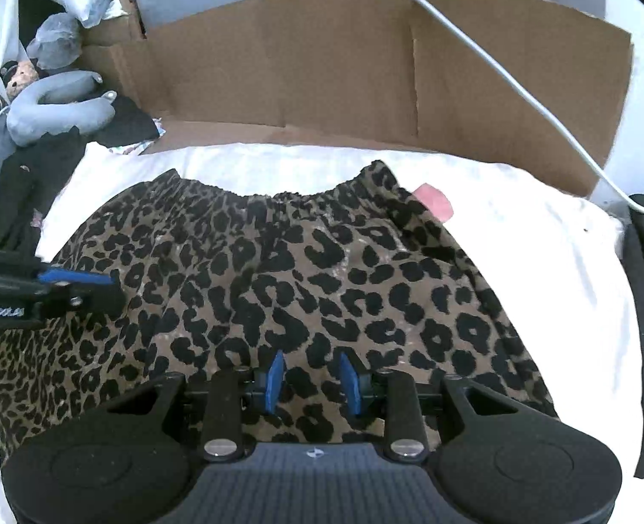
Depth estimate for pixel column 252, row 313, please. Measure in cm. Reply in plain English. The camera's distance to pixel column 252, row 313 comes out to 19.9cm.
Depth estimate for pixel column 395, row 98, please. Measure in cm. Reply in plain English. The camera's distance to pixel column 395, row 98 comes out to 34.0cm.
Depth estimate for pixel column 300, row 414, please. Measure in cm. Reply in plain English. The camera's distance to pixel column 300, row 414 comes out to 17.6cm.
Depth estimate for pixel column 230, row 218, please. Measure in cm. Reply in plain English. The camera's distance to pixel column 230, row 218 comes out to 26.6cm.
